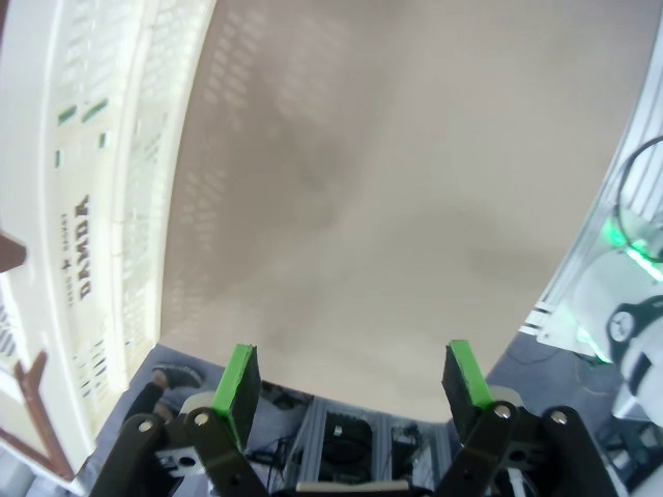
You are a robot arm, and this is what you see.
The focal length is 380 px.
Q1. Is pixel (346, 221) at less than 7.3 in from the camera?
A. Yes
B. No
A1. B. No

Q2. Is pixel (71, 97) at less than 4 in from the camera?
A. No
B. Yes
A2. A. No

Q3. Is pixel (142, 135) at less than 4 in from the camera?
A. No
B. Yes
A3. A. No

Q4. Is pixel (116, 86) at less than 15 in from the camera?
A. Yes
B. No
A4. A. Yes

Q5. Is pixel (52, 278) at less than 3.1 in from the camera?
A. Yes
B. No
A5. B. No

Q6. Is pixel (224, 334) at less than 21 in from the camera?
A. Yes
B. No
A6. A. Yes

